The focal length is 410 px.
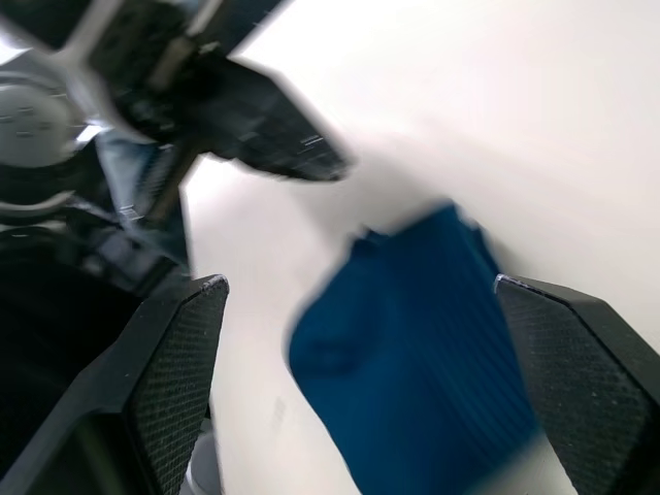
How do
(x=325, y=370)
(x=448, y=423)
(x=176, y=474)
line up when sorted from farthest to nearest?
(x=325, y=370)
(x=448, y=423)
(x=176, y=474)

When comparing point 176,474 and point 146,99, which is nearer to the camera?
point 176,474

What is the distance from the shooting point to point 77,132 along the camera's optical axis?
251mm

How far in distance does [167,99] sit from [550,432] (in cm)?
17.0

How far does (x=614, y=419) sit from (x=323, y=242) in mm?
202

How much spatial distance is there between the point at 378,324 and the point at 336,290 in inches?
1.23

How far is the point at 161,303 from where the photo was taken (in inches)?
2.98

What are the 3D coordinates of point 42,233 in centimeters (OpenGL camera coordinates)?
(-21.6, 0.9, -30.2)

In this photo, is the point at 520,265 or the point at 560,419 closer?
the point at 560,419

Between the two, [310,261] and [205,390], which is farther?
[310,261]

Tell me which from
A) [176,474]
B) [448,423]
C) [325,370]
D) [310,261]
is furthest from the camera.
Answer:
[310,261]

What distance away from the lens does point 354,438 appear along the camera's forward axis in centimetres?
16.0

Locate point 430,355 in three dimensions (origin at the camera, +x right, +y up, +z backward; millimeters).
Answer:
(40, -43, -158)

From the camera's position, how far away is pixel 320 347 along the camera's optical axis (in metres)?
0.190

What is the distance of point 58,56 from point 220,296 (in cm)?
12.0

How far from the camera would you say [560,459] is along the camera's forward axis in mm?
76

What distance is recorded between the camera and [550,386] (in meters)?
0.080

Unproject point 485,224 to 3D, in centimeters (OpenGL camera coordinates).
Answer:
(7.4, 1.0, -19.0)

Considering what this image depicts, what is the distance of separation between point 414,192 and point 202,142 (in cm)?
12.0

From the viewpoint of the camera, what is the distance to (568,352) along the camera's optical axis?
7.3 cm

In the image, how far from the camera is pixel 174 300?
0.251 feet

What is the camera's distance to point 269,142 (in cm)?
14.3
